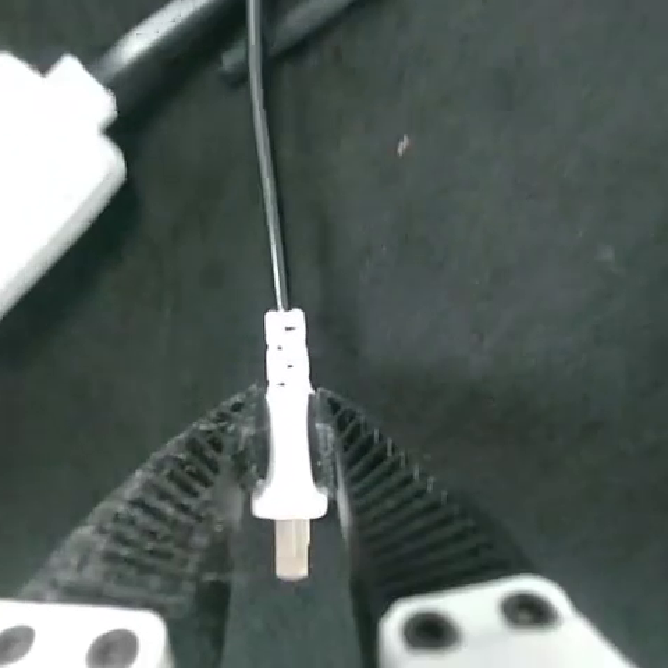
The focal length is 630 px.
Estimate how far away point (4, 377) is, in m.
0.14
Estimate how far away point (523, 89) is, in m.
0.13
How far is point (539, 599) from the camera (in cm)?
7.7
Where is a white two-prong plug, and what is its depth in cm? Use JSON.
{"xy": [288, 500], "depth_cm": 12.2}
